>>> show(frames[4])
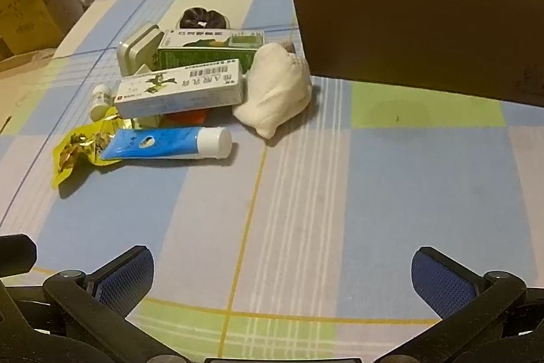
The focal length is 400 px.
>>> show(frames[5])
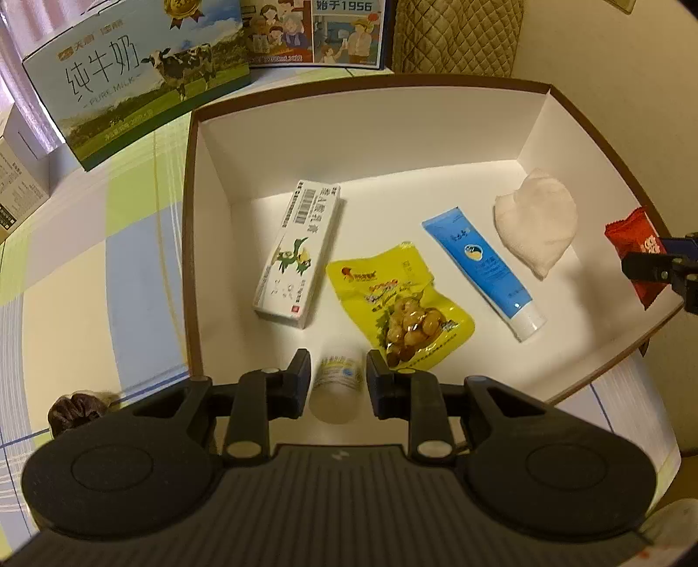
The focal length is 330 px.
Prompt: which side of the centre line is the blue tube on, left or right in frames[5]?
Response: right

